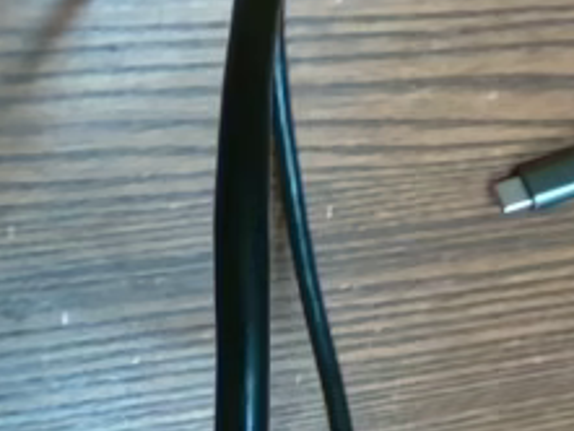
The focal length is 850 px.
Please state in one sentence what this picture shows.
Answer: The picture shows two dark cables running across a wood-grained surface, with a metal-tipped connector at the right edge.
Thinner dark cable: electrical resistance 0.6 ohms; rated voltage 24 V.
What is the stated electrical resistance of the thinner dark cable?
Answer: 0.6 ohms
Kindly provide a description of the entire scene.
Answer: A brownish-grey surface with a streaked wood grain fills the view. A thick black strip or cable runs from top to bottom near the centre, and a thinner dark cable diverges from it towards the lower right. At the right edge, a dark connector with a silver tip points to the left.
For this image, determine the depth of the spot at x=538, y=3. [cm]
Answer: 20.3
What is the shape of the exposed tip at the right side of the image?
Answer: Roughly rectangular
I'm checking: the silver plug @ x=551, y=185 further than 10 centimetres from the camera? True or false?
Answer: True
